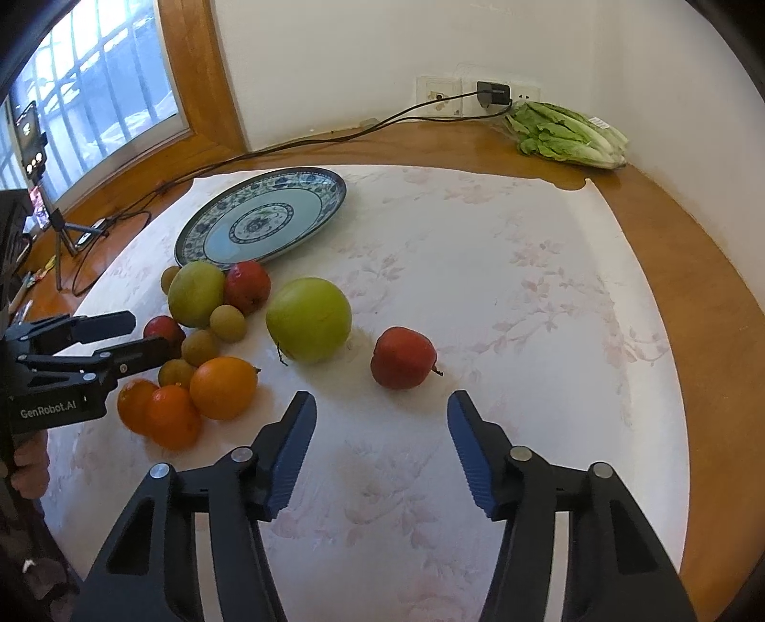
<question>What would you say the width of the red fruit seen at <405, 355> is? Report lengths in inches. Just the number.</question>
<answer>1.2</answer>
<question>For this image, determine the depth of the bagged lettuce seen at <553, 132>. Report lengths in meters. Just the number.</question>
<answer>0.322</answer>
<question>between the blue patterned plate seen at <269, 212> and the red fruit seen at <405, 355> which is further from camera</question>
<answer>blue patterned plate</answer>
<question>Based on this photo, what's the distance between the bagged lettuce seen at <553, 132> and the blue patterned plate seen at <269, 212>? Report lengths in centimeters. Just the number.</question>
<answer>41.0</answer>
